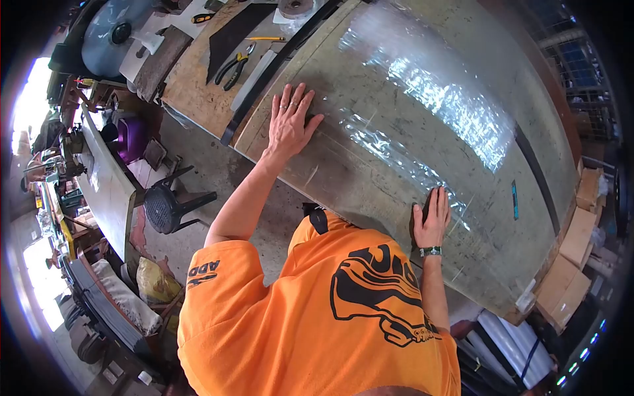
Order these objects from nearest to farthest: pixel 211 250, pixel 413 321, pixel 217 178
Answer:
pixel 413 321, pixel 211 250, pixel 217 178

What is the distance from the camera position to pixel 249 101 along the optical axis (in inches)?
18.38

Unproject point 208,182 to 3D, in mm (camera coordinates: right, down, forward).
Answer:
(-840, -96, 1351)

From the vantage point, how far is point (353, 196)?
0.50 metres

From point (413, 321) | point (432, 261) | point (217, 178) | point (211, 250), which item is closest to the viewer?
point (413, 321)

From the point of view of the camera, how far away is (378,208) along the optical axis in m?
0.51

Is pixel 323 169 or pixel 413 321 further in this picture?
pixel 323 169

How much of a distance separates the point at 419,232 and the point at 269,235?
1.18 meters

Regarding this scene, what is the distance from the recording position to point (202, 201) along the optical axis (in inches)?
48.17

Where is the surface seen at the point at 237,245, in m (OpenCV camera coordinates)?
(-0.138, 0.083, 0.312)

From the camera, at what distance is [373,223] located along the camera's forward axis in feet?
1.68

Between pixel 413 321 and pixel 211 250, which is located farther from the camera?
pixel 211 250

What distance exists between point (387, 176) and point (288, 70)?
363 millimetres

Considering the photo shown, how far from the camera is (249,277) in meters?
0.25

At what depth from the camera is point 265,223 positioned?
1.41 meters

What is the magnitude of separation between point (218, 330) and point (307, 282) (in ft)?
0.40

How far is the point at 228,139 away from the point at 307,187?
24.6 cm

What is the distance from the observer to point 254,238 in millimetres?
1406

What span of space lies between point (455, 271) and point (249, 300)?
2.155ft

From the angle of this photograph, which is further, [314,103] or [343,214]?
[343,214]

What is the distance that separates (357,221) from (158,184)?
116.9cm

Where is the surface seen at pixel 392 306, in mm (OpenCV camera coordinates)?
(91, 140, 218)

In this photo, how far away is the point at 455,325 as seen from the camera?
1.57 metres
